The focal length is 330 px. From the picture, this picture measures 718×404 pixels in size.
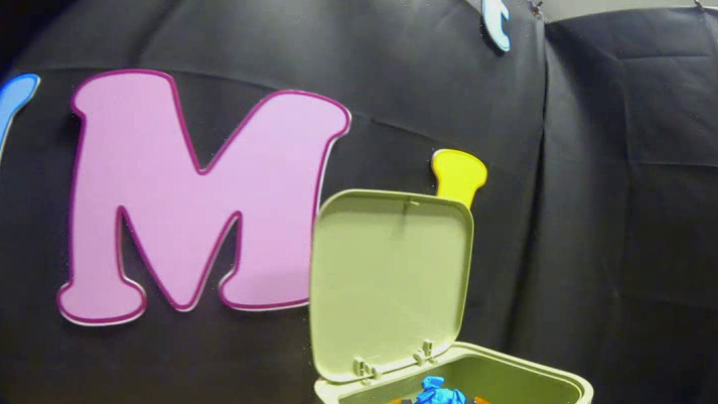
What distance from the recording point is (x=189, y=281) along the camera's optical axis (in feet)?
1.013

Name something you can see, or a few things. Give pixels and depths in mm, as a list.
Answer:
- open bin [491, 390]: 270 mm

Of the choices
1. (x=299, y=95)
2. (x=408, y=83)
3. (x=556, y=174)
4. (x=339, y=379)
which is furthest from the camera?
(x=556, y=174)

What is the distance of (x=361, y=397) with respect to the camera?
0.786 ft

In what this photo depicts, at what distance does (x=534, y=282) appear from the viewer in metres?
0.788

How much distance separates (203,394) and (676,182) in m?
1.131

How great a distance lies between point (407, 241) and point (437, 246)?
4.1 cm

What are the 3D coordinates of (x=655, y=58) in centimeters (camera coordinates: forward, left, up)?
(63.4, -91.0, 63.5)

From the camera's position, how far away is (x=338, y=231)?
0.269m

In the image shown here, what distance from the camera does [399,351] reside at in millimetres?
289

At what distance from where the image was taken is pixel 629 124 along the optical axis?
684 millimetres

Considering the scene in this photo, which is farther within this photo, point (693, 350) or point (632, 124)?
point (632, 124)

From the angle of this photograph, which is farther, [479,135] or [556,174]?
[556,174]

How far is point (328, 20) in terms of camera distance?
38.3cm

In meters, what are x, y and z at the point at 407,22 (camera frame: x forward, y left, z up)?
(0.469, -0.058, 0.351)

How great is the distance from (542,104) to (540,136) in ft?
0.415

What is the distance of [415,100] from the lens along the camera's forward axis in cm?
50.0

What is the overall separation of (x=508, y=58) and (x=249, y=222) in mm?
753
